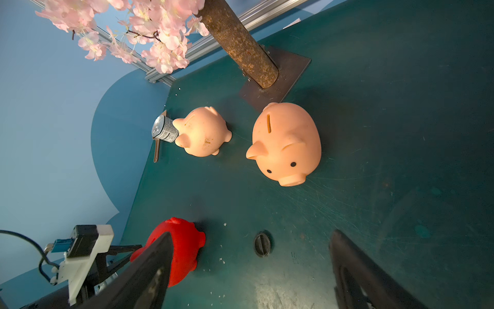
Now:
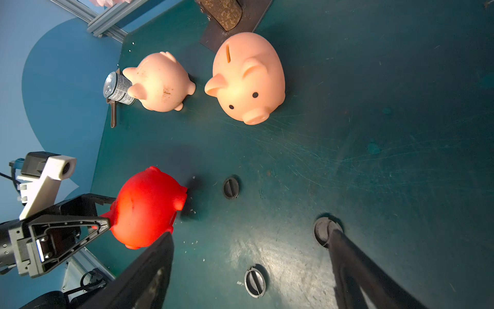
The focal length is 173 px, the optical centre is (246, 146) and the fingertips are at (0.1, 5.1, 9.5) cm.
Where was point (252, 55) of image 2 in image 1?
[292, 128]
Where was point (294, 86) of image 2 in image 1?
[330, 149]
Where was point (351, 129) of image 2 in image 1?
[394, 204]
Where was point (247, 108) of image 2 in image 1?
[285, 174]
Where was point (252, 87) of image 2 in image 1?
[290, 157]
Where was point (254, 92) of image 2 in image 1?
[293, 161]
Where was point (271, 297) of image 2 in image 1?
out of view
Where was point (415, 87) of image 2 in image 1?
[469, 170]
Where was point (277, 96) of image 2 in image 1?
[313, 162]
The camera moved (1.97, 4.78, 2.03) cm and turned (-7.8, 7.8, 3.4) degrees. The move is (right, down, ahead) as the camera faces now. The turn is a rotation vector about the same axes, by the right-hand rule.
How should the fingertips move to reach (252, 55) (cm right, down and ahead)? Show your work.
In image 1: (292, 128)
Lens distortion: small, but non-square pixels can throw off triangulation
Depth ≈ 21.5 cm
Right of the camera ≈ 0.8 cm
Down from the camera ≈ -10.5 cm
From the fingertips = (right, down, depth) - fingertips = (0.8, -10.5, 21.5) - (0.1, 5.1, 9.5) = (0.7, -15.6, 12.0) cm
Between the fingers? no
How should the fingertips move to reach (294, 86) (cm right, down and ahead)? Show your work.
In image 1: (330, 149)
Lens distortion: small, but non-square pixels can throw off triangulation
Depth ≈ 28.1 cm
Right of the camera ≈ 7.8 cm
Down from the camera ≈ -9.0 cm
From the fingertips = (right, down, depth) - fingertips = (7.8, -9.0, 28.1) - (0.1, 5.1, 9.5) = (7.7, -14.1, 18.6) cm
Between the fingers? no
